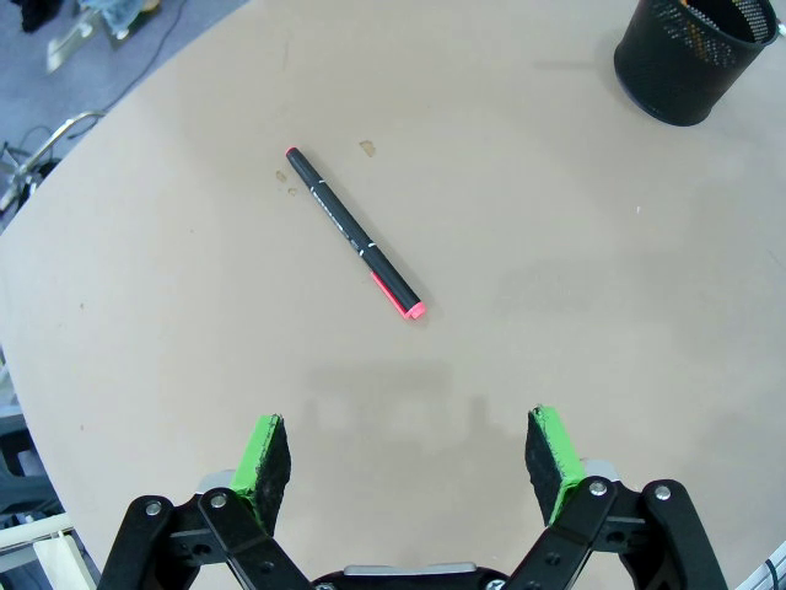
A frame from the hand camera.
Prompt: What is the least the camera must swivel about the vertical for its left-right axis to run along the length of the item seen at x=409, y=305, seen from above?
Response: 52 degrees.

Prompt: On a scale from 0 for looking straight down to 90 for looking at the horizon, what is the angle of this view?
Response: 11 degrees.

